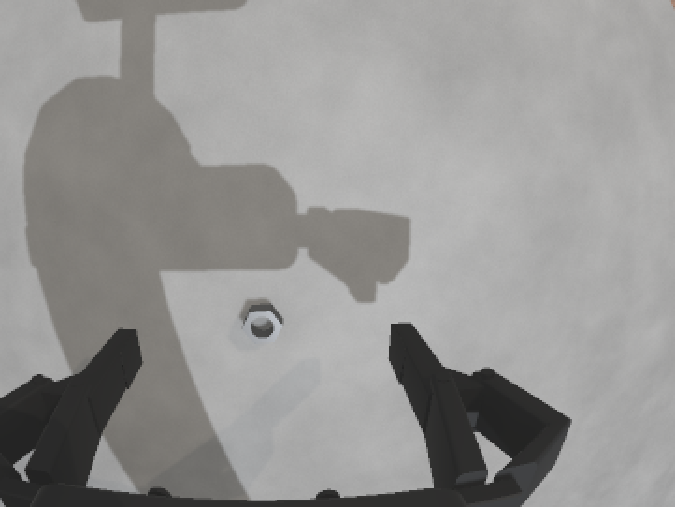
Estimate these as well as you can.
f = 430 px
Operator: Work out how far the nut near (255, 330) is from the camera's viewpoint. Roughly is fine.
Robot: 20 cm
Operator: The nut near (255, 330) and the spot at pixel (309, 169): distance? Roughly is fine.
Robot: 8 cm
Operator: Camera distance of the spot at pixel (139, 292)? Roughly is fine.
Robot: 19 cm
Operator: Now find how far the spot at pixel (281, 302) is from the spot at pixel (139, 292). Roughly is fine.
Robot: 7 cm
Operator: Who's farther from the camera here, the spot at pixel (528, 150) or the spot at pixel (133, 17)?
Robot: the spot at pixel (528, 150)
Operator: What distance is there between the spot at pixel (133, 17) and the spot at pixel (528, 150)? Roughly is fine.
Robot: 19 cm
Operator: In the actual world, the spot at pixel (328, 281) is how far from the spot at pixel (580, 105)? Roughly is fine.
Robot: 15 cm
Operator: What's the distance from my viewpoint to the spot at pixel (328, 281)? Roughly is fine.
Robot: 20 cm
